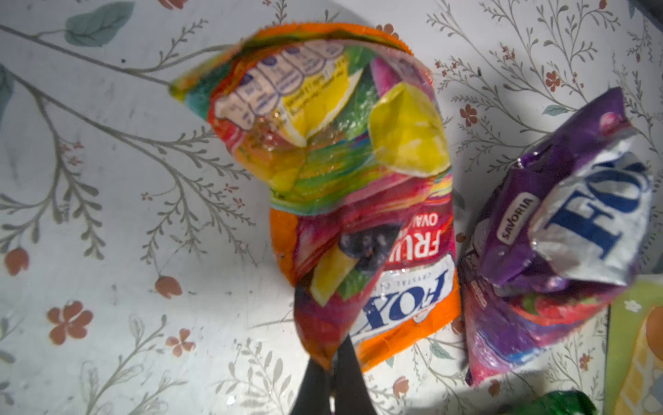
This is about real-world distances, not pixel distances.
The segment joining the spot at pixel <181, 190> and the spot at pixel <201, 132> has a length of three centimetres.
Of the spot at pixel <328, 349> and the spot at pixel <67, 361>, the more distant from the viewpoint is the spot at pixel <67, 361>.
The distance from the spot at pixel <508, 306> to the spot at pixel <328, 349> is nine centimetres.
Along the camera's viewing axis, the spot at pixel <84, 144> is ten centimetres out.
Taking depth into account, the spot at pixel <67, 361> and the spot at pixel <180, 196> are eight centimetres apart.
As far as I can tell, the spot at pixel <508, 306> is eleven centimetres from the camera.
The depth of the spot at pixel <201, 132> is twelve centimetres.
The distance between the lens and the spot at pixel <181, 190> is eleven centimetres.
